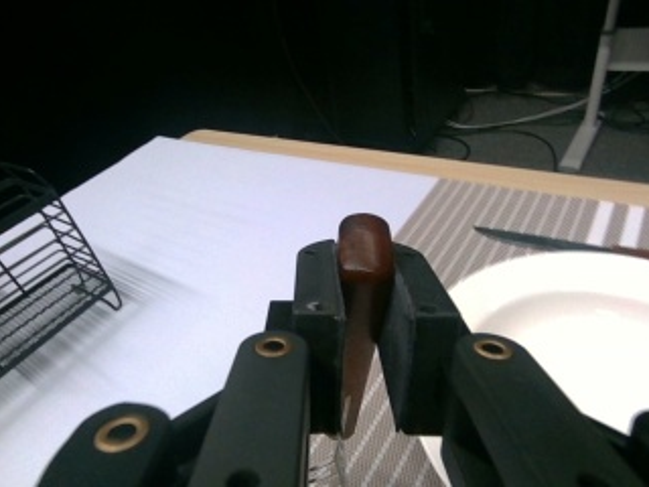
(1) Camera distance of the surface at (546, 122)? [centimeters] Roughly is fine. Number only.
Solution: 197
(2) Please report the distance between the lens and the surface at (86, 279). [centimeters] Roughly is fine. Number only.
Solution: 45
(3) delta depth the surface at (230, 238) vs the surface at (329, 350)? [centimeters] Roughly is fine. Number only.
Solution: 39
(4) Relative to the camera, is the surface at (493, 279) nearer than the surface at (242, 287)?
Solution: yes
